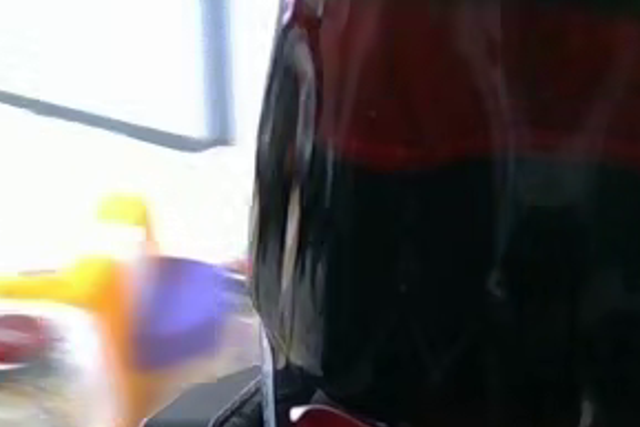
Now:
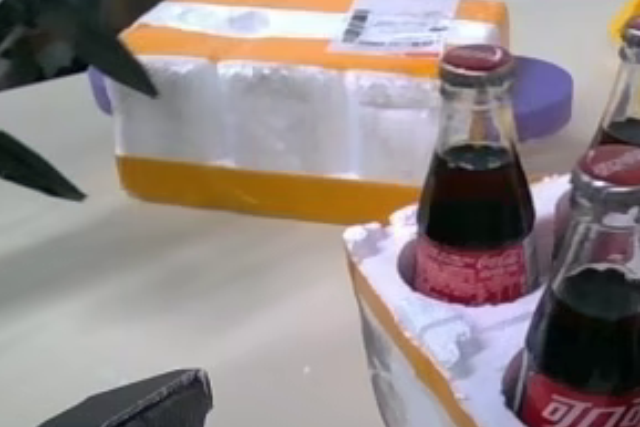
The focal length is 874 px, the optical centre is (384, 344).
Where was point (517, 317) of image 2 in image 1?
out of view
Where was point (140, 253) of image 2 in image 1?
out of view
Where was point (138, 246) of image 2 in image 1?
out of view
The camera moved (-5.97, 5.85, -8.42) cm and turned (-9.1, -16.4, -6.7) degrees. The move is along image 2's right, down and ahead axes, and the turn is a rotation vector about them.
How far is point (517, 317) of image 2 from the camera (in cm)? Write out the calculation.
In image 1: out of view, so can't triangulate
Depth ≈ 33.1 cm
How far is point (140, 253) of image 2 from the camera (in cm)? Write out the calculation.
In image 1: out of view, so can't triangulate
Depth ≈ 56.2 cm
